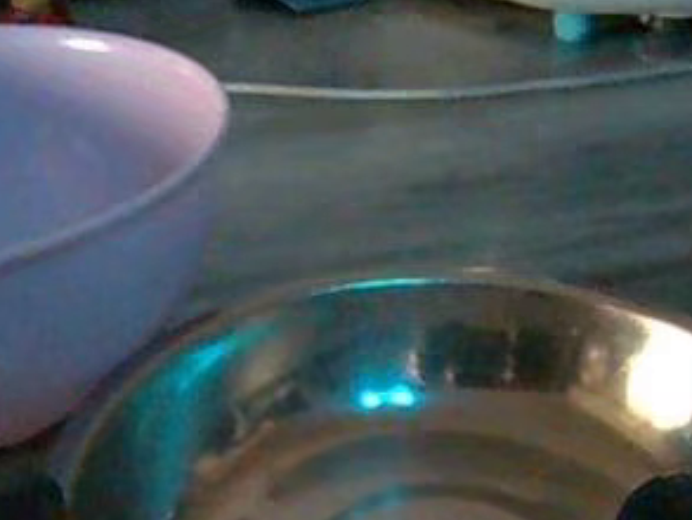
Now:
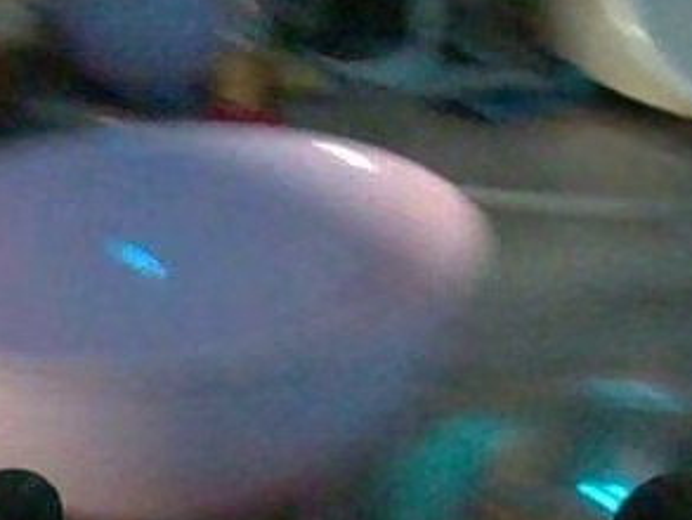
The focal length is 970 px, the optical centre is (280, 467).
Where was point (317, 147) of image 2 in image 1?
[65, 41]
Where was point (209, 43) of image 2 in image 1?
out of view
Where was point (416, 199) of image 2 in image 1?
[170, 90]
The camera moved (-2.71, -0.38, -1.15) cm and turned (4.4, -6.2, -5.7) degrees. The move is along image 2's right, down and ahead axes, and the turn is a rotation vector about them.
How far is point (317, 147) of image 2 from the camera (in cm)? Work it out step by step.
Match in image 1: (65, 41)
Lens distortion: small
With the camera's turn undone = (65, 41) rotated by (-4.4, 6.2, 5.7) degrees = (215, 120)
Disparity in x = 215 − 317 = -102 px
Pixels from centre = 215 − 280 = -65 px
Depth = (focal length × move right − pixels from centre × move ahead) ÷ disparity = (970 × (-2.71) − (-65) × (-1.15)) ÷ (-102) = (-2628.7 − 74.75) ÷ (-102) = -2703.45 ÷ (-102) = 26.5 cm
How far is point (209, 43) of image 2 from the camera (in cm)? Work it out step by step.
Match in image 1: out of view, so can't triangulate
Estimated depth ≈ 47.9 cm
